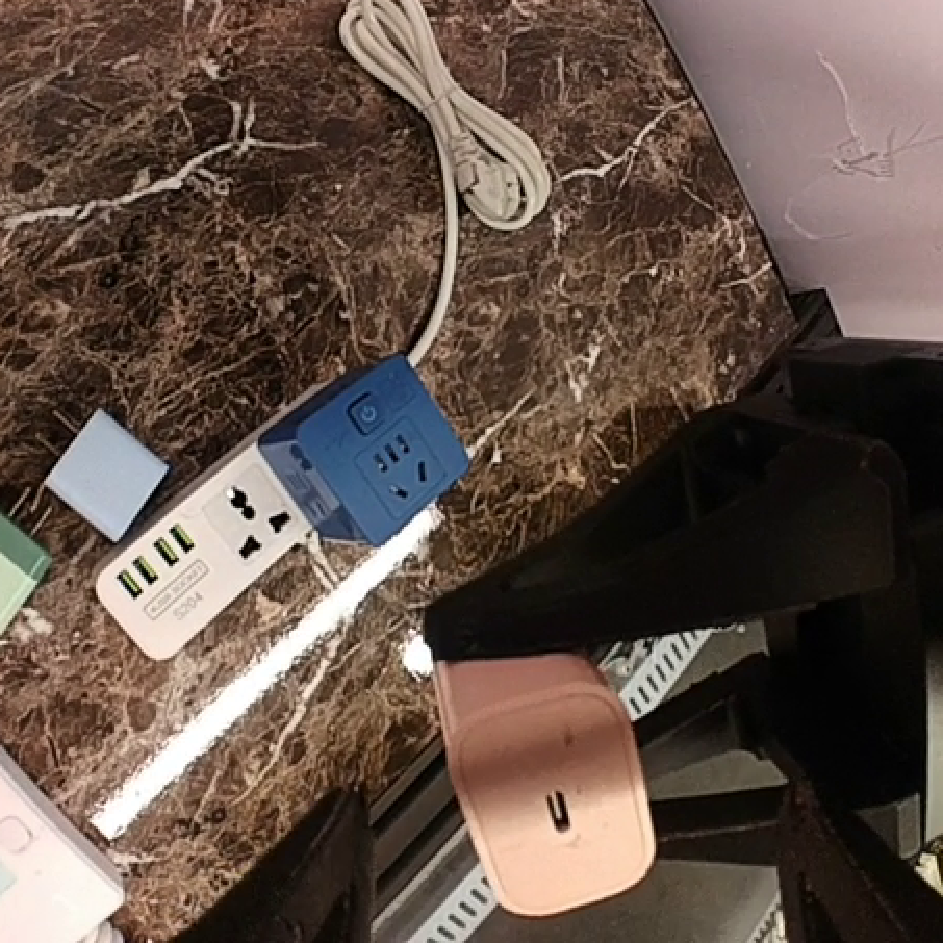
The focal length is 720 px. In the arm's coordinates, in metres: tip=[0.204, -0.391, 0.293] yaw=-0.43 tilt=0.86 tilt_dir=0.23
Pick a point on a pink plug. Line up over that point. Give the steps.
Pink plug: pixel (542, 779)
Where the gripper would land: (559, 814)
Offset right in the image ≈ -0.003 m
Offset up in the image ≈ 0.005 m
Image right, in the arm's axes = (cos(yaw), sin(yaw)) = (cos(-0.43), sin(-0.43)) = (0.909, -0.417)
Image up, in the arm's axes = (-sin(yaw), cos(yaw)) = (0.417, 0.909)
Move = offset right · image right + offset up · image up = -0.003 · (0.909, -0.417) + 0.005 · (0.417, 0.909) = (-0.001, 0.006) m
New position = tip + move = (0.204, -0.391) + (-0.001, 0.006) = (0.203, -0.385) m
Length of the move = √((-0.001)² + 0.006²) = 0.006 m
Already lined up (within 0.02 m)? 0.006 < 0.02, so yes
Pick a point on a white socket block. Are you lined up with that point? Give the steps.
White socket block: pixel (202, 558)
Where the gripper would land: (559, 814)
Offset right in the image ≈ 0.005 m, after correcting for the viewing angle (in raw pixels, the point is left of the landing spot)
Offset up in the image ≈ 0.021 m
Image right, in the arm's axes = (cos(yaw), sin(yaw)) = (cos(-0.43), sin(-0.43)) = (0.909, -0.417)
Image up, in the arm's axes = (-sin(yaw), cos(yaw)) = (0.417, 0.909)
Move = offset right · image right + offset up · image up = 0.005 · (0.909, -0.417) + 0.021 · (0.417, 0.909) = (0.013, 0.017) m
New position = tip + move = (0.204, -0.391) + (0.013, 0.017) = (0.217, -0.374) m
Length of the move = √(0.013² + 0.017²) = 0.021 m
Lined up (within 0.02 m)? 0.021 ≥ 0.02, so no
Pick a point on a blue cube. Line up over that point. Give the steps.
Blue cube: pixel (379, 444)
Where the gripper would land: (559, 814)
Offset right in the image ≈ 0.064 m, after correcting for the viewing angle (in raw pixels, the point is left of the landing spot)
Offset up in the image ≈ 0.069 m
Image right, in the arm's axes = (cos(yaw), sin(yaw)) = (cos(-0.43), sin(-0.43)) = (0.909, -0.417)
Image up, in the arm's axes = (-sin(yaw), cos(yaw)) = (0.417, 0.909)
Move = offset right · image right + offset up · image up = 0.064 · (0.909, -0.417) + 0.069 · (0.417, 0.909) = (0.087, 0.036) m
New position = tip + move = (0.204, -0.391) + (0.087, 0.036) = (0.291, -0.355) m
Length of the move = √(0.087² + 0.036²) = 0.094 m
Already lined up (within 0.02 m)? 0.094 ≥ 0.02, so no
